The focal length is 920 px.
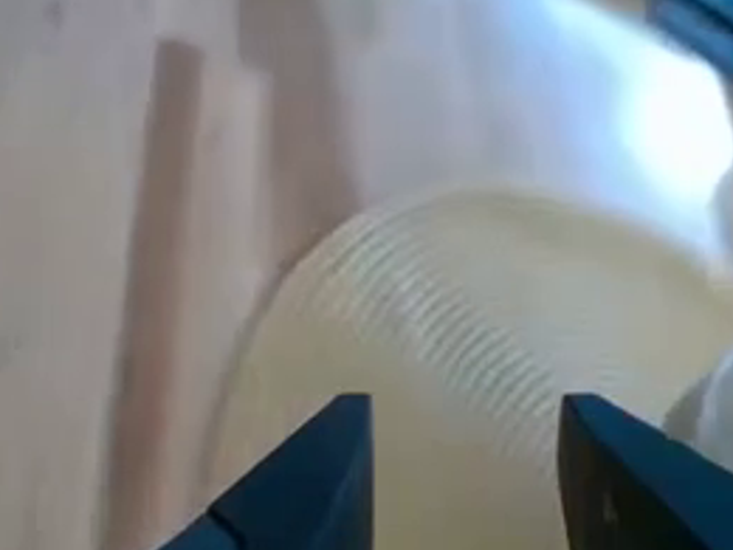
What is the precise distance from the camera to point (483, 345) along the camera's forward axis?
0.347 m

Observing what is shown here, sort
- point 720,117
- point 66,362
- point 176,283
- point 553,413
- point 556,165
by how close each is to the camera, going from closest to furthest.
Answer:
1. point 66,362
2. point 176,283
3. point 553,413
4. point 556,165
5. point 720,117

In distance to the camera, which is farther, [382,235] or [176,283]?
[382,235]

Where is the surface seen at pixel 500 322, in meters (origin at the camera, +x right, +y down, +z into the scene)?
(0.053, 0.019, 0.358)

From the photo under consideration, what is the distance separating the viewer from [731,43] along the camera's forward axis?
0.638 m

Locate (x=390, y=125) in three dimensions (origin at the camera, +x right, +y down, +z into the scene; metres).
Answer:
(0.011, -0.064, 0.390)

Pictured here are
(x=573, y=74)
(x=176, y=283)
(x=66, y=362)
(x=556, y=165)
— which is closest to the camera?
(x=66, y=362)

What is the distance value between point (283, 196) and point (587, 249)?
154 mm

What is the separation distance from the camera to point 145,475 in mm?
252

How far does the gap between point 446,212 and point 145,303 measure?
14.3cm

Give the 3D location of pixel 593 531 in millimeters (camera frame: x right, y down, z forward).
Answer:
(23, 26, 91)

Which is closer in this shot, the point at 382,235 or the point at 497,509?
the point at 497,509

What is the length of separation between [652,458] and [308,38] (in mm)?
335

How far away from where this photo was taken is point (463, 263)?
0.366 m

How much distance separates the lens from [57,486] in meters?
0.239

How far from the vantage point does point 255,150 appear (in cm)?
34.1

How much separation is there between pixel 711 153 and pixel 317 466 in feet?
1.652

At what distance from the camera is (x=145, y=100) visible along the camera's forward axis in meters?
0.327

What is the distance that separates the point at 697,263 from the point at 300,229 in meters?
0.230

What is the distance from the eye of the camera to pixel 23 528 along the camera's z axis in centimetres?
22.9

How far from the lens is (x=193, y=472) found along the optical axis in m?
0.260

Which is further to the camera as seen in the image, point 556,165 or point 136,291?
point 556,165

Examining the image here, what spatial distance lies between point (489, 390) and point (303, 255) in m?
0.085
